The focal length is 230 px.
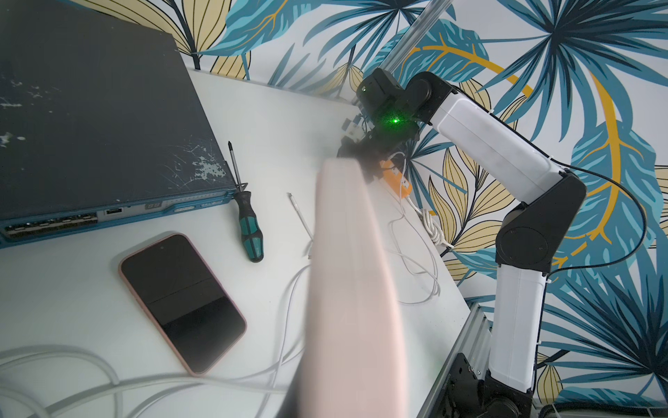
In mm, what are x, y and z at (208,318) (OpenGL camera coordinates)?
(-151, -125, -282)

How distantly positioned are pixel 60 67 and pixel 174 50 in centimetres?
15.3

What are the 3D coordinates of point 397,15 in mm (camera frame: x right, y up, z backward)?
(171, 482, -625)

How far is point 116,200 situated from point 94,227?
4.5 centimetres

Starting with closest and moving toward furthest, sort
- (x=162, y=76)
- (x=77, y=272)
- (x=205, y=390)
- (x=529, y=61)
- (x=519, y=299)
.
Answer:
1. (x=205, y=390)
2. (x=77, y=272)
3. (x=519, y=299)
4. (x=162, y=76)
5. (x=529, y=61)

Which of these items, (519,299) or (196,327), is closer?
(196,327)

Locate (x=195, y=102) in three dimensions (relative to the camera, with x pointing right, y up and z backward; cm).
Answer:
(-21.5, 15.3, -36.4)

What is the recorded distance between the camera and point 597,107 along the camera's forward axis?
0.485 m

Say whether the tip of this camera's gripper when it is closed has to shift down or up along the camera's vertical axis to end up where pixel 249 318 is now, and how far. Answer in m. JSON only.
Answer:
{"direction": "down", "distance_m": 0.088}

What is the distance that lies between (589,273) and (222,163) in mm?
808

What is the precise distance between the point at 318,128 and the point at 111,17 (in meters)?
0.405

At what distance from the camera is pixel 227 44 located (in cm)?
46.8

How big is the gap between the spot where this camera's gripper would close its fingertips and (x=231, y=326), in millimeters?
251

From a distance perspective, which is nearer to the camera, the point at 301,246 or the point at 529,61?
the point at 301,246

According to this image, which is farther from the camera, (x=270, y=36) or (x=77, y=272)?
(x=270, y=36)

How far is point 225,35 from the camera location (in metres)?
0.452

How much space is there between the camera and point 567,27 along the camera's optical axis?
49.6 centimetres

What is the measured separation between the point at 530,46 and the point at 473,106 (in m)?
0.362

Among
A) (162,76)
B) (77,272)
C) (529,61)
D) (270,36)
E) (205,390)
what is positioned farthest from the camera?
(529,61)

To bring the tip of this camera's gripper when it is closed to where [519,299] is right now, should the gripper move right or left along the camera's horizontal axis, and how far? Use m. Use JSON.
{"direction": "right", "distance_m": 0.253}

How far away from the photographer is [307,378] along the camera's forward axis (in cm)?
7.2

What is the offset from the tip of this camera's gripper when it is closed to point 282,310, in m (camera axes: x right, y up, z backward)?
(-0.075, -0.091, -0.251)

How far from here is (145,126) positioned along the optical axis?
0.991 feet

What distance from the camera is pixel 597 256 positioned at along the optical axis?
1.718ft

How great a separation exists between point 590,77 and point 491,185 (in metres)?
0.269

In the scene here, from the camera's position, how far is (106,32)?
0.327m

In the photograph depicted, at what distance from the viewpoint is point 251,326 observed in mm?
311
